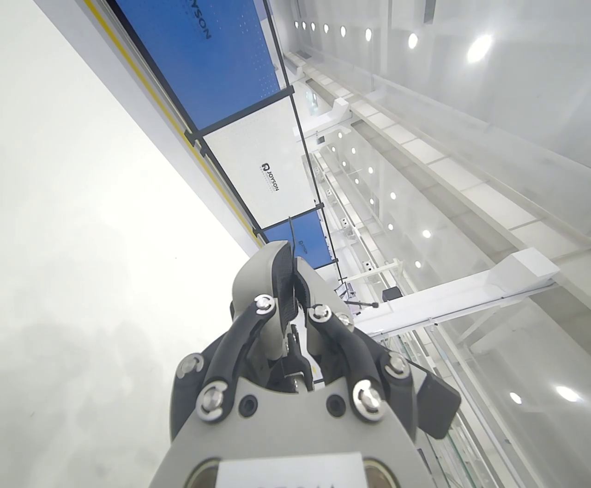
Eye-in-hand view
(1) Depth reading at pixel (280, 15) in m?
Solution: 8.65 meters
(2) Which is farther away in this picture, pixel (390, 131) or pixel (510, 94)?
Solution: Pixel (390, 131)
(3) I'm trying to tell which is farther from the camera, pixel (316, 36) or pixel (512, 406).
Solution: Pixel (316, 36)
